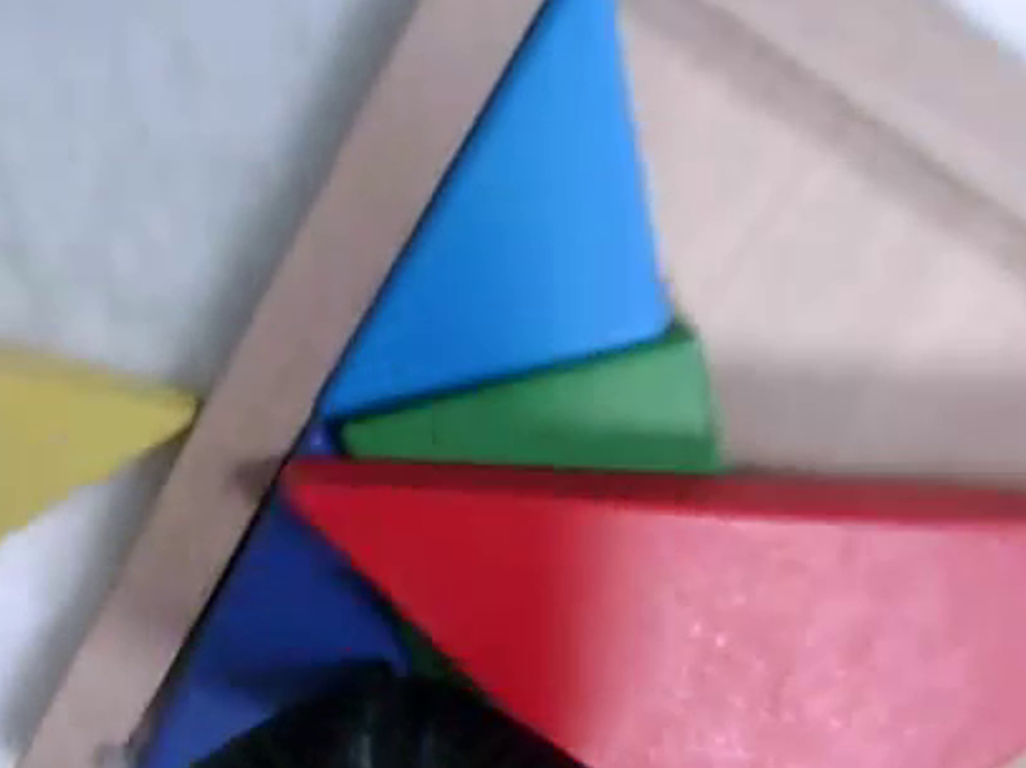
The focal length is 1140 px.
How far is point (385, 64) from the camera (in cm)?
9.9
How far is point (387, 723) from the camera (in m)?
0.117
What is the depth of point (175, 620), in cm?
12.0
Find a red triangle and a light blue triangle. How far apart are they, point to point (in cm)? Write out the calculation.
Red triangle: at (787, 653), depth ≈ 10.7 cm
Light blue triangle: at (531, 223), depth ≈ 10.2 cm
Offset in the image plane ≈ 4.6 cm
Depth offset = 10.7 - 10.2 = 0.5 cm
Straight-line distance = √(offset in the image plane² + depth offset²) = √(4.6² + 0.5²) = 4.6 cm
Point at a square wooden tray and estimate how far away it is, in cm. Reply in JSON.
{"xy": [342, 274], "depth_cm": 10.5}
